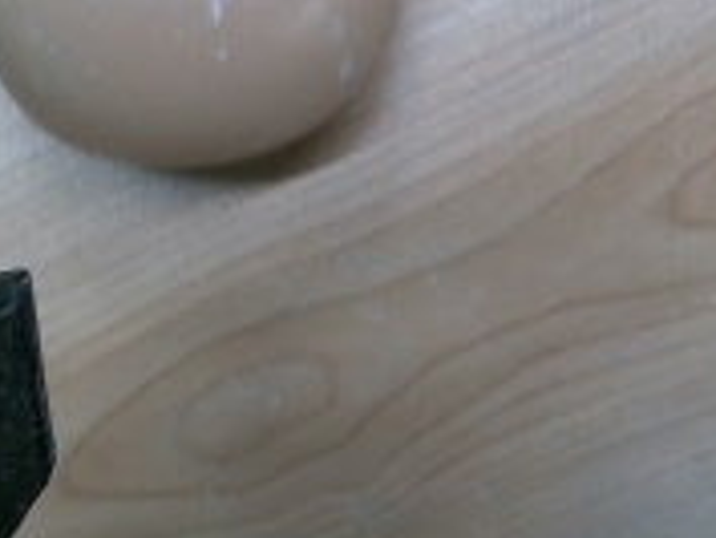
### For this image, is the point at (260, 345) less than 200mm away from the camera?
yep

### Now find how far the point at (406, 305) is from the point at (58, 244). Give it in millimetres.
52mm

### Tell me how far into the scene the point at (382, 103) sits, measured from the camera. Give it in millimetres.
127mm

